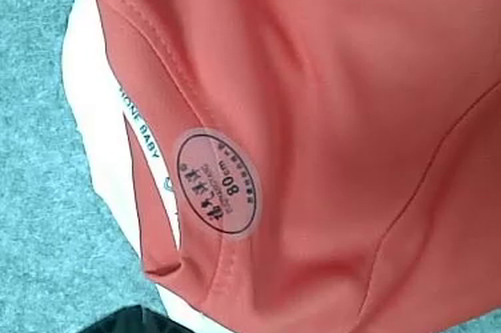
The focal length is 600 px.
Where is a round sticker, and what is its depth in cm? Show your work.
Position in the image: (217, 183)
Edge pixels: (180, 146), (254, 220)
Span in pixels = sqrt((254 - 180)^2 + (220 - 146)^2) = 105 px
Actual span: about 3.3 cm
Depth = focal length * actual span / span in pixels = 600 * 3.3 / 105 = 18.9 cm
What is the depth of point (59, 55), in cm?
25.0
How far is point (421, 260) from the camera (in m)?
0.213
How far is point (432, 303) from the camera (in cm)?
21.5
